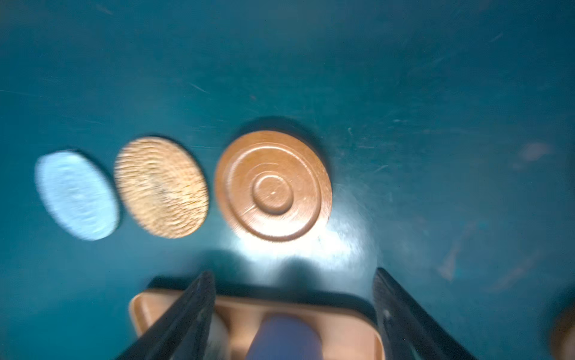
Query: the surface at column 196, row 102 vs the surface at column 102, row 191, which is further away
[1] the surface at column 102, row 191
[2] the surface at column 196, row 102
Result: 1
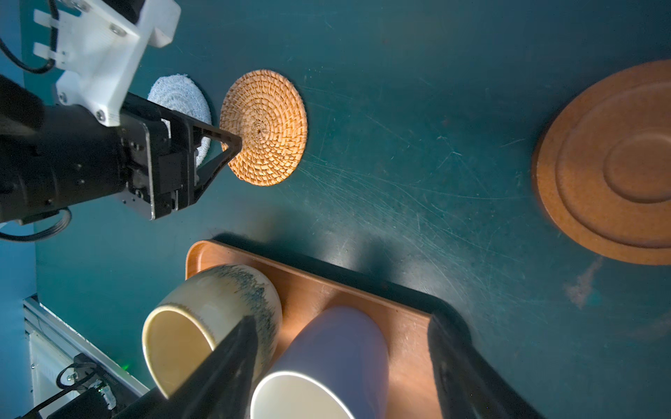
Query: the surface at column 227, row 279 vs the surface at column 551, row 21, which is further away
[1] the surface at column 551, row 21
[2] the surface at column 227, row 279
Result: 2
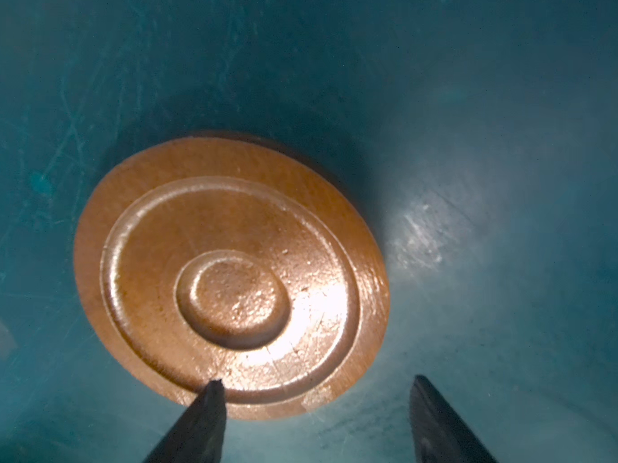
Query: the surface at column 608, row 441 vs the surface at column 221, row 10, which is further away
[1] the surface at column 608, row 441
[2] the surface at column 221, row 10
Result: 1
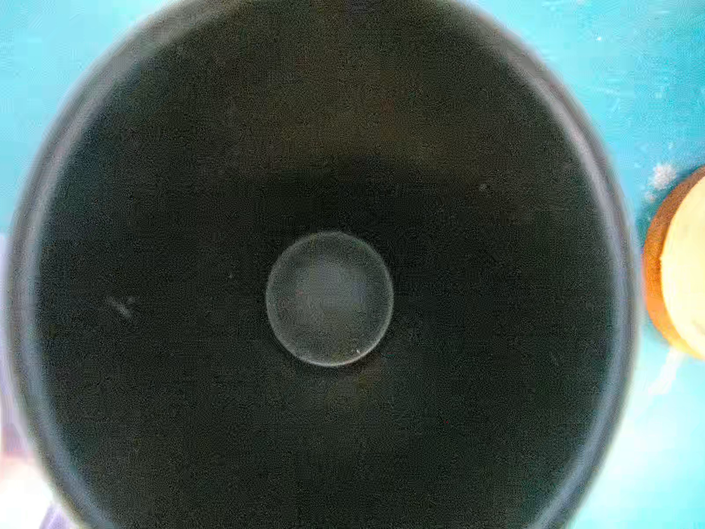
Query: the surface at column 13, row 340 vs the surface at column 324, row 478, which is further away
[1] the surface at column 324, row 478
[2] the surface at column 13, row 340
Result: 1
